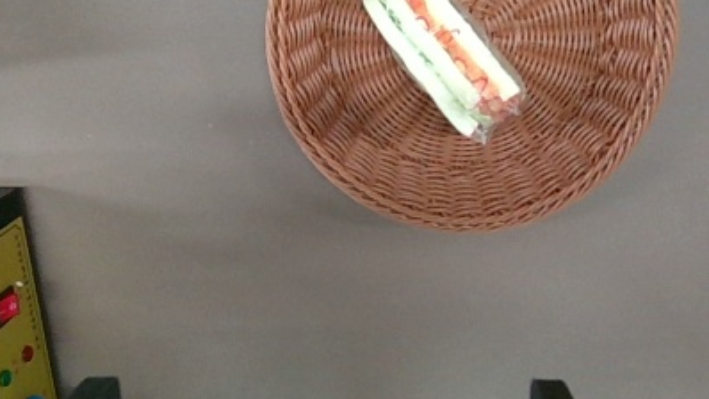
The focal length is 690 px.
- Which side of the round reddish-brown basket at pixel [590, 125] would you tap to send it toward the middle of the picture, right or left?
- right
- With columns numbered from the right edge, is the column shift that would bring the round reddish-brown basket at pixel [590, 125] to the centre positive or negative?
- positive
